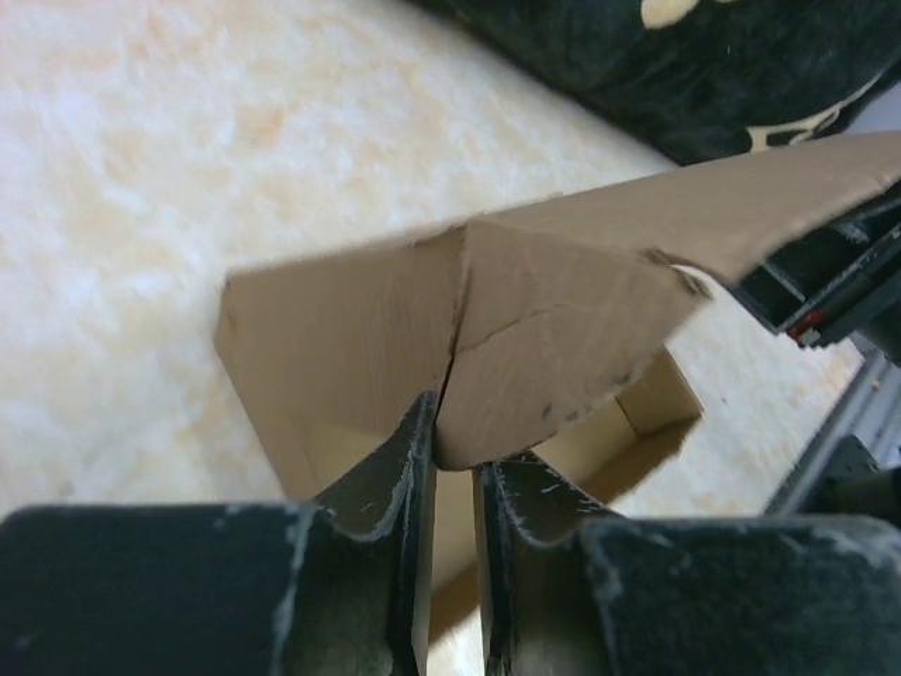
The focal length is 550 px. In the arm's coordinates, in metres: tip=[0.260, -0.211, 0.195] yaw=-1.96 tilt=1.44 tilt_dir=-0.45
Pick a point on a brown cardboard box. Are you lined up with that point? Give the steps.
Brown cardboard box: at (524, 313)
Going straight down, the gripper lands at: (323, 538)
Error right in the picture: about -0.008 m (measured parallel to the ground, though from here the point appears right of the landing spot)
Error up in the picture: about 0.000 m
Picture right, in the arm's axes = (cos(yaw), sin(yaw)) = (cos(-1.96), sin(-1.96)) = (-0.379, -0.925)
Picture up, in the arm's axes = (-sin(yaw), cos(yaw)) = (0.925, -0.379)
Move = error right * picture right + error up * picture up = -0.008 * (-0.379, -0.925) + 0.000 * (0.925, -0.379) = (0.003, 0.007) m
Goal = tip + move = (0.260, -0.211) + (0.003, 0.007) = (0.263, -0.204) m
Distance to move = sqrt(0.003^2 + 0.007^2) = 0.008 m
Lined up (within 0.02 m)? 0.008 < 0.02, so yes
